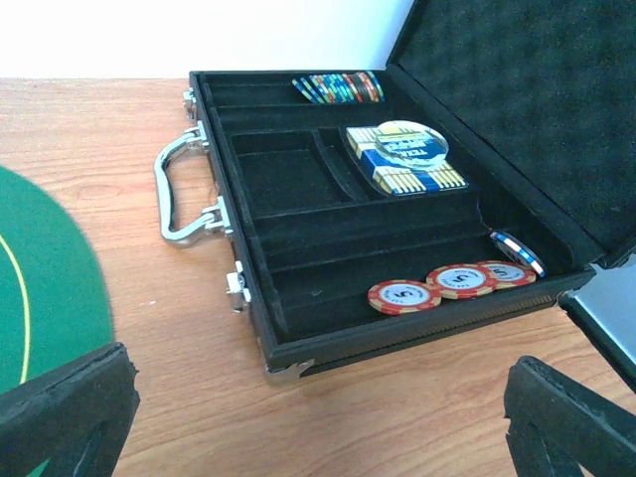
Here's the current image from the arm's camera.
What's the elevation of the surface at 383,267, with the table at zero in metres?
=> About 0.016 m
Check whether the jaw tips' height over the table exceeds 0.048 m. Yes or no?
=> Yes
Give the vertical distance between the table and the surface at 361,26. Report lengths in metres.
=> About 0.066 m
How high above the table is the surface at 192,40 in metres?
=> About 0.041 m
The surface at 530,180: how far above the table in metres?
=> About 0.046 m
